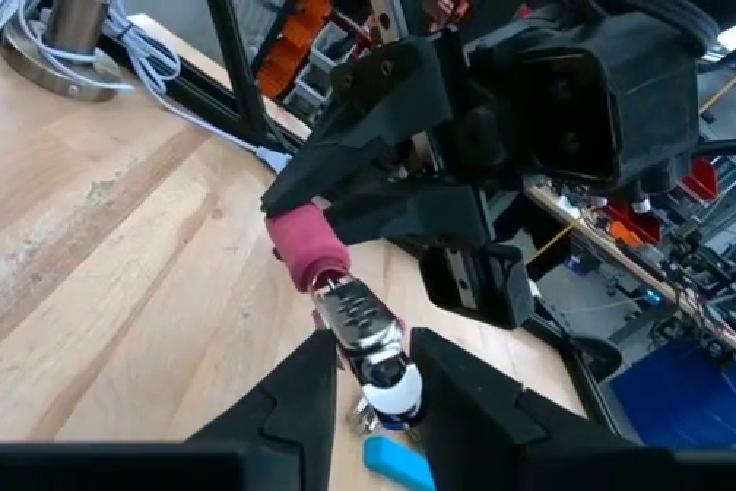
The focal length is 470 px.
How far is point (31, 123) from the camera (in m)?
0.366
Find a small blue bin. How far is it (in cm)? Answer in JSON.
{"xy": [694, 401], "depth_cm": 269.5}
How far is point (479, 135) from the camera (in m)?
0.182
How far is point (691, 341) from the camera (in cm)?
290.1
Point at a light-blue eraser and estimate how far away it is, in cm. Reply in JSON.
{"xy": [392, 461], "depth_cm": 31.5}
